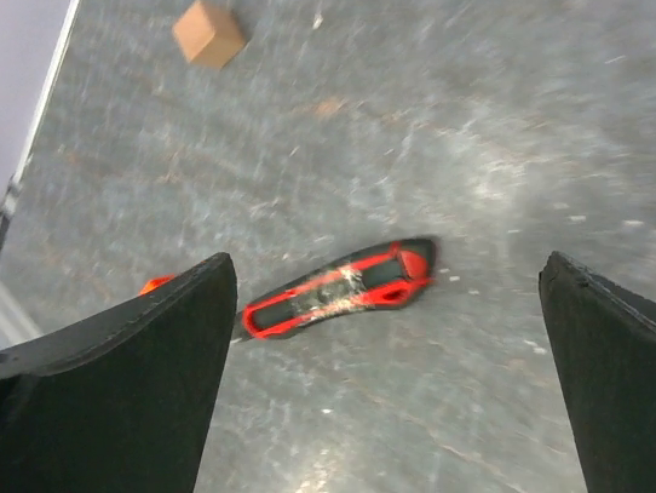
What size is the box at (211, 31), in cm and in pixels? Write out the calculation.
True size ≈ 4.3 cm
Endpoints: (185, 58), (229, 13)
Size in the image = sqrt((229 - 185)^2 + (58 - 13)^2) = 63 px
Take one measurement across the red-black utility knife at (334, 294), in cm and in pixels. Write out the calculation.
True size ≈ 3.3 cm
Endpoints: (326, 264), (340, 316)
Size in the image = sqrt((340 - 326)^2 + (316 - 264)^2) = 54 px
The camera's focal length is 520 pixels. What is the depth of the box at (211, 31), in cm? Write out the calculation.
Distance from the camera = focal length * true size / size in the image = 520 * 4.3 / 63 = 35.5 cm
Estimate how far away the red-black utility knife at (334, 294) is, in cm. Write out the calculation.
Distance from the camera = focal length * true size / size in the image = 520 * 3.3 / 54 = 31.8 cm
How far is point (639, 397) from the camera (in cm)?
9.0
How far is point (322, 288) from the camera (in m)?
0.325
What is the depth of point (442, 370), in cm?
31.2
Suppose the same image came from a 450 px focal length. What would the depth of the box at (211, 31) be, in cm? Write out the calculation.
Distance from the camera = focal length * true size / size in the image = 450 * 4.3 / 63 = 30.7 cm
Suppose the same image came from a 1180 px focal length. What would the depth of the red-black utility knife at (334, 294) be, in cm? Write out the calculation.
Distance from the camera = focal length * true size / size in the image = 1180 * 3.3 / 54 = 72.1 cm
